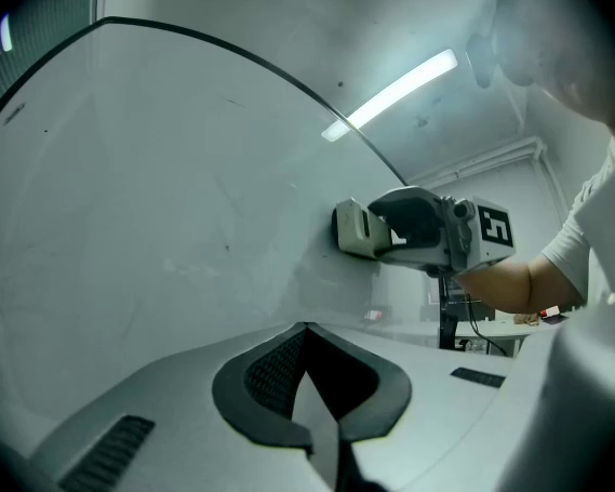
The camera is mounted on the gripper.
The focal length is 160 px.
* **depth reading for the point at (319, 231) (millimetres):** 172
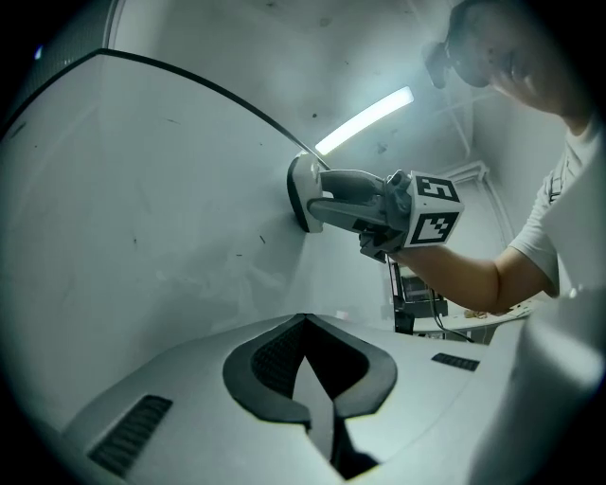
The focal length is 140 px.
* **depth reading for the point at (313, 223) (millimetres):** 211
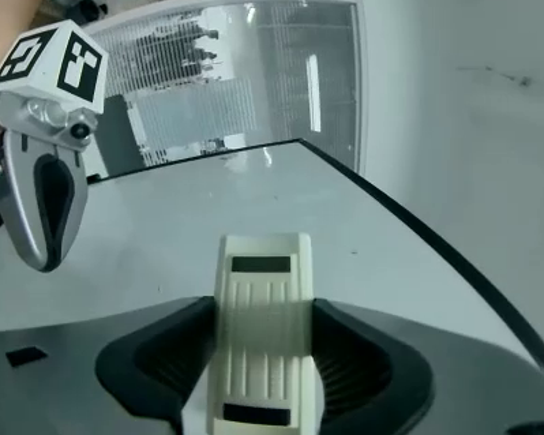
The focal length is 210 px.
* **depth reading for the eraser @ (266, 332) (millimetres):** 90
